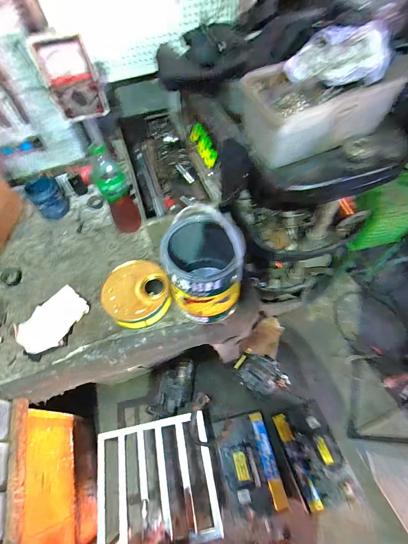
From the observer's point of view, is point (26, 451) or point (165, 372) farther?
point (165, 372)

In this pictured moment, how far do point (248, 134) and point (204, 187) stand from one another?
19.6cm

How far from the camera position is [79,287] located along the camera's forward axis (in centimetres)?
73.1

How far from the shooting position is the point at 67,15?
671 mm

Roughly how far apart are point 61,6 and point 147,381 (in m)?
1.21

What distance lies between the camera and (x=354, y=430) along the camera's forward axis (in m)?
1.00

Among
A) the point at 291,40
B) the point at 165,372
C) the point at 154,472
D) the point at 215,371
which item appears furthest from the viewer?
the point at 215,371

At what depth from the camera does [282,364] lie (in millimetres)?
1205

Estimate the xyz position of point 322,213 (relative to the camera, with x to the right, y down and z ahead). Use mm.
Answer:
(298, -149, 666)

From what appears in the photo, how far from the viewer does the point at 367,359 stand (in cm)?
112.1

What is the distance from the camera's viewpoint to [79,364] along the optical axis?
0.63m

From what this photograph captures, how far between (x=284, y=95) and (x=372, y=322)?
120.9cm

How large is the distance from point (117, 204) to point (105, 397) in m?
0.80

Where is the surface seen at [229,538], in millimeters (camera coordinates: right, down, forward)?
(87, 907, 898)

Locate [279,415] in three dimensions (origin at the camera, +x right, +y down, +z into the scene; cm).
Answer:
(24.5, 46.7, 86.0)

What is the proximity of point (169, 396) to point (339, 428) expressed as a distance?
68.0 centimetres

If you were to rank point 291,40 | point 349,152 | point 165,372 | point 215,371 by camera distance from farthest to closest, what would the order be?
point 215,371
point 165,372
point 291,40
point 349,152

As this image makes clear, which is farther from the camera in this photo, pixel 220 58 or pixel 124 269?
pixel 124 269

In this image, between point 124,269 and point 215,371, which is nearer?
point 124,269

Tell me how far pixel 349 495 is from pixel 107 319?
819 mm

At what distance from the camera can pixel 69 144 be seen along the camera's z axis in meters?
0.88

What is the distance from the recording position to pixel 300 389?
115.0cm

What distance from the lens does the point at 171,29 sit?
74.7cm
